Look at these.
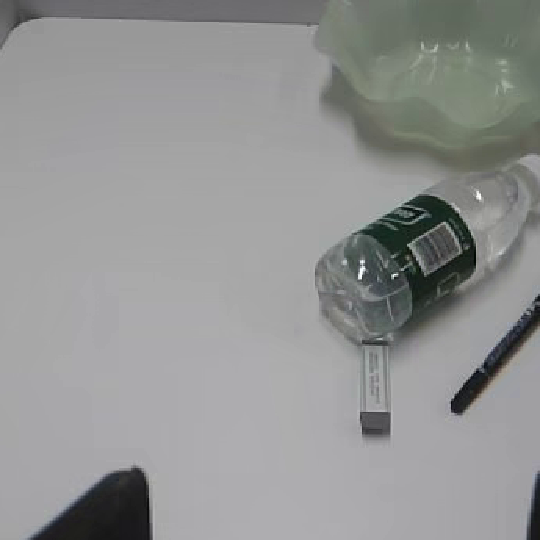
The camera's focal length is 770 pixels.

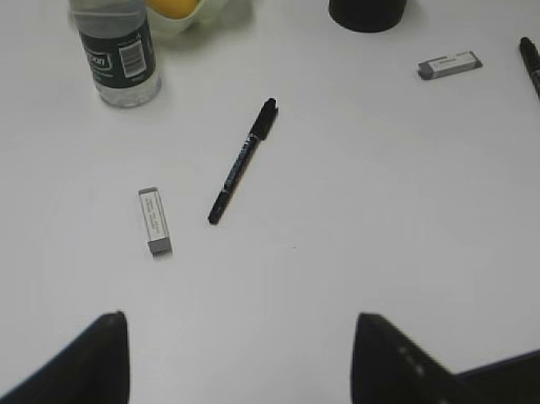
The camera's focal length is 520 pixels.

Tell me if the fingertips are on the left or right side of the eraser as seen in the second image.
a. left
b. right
b.
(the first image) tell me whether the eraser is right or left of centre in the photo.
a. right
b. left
a.
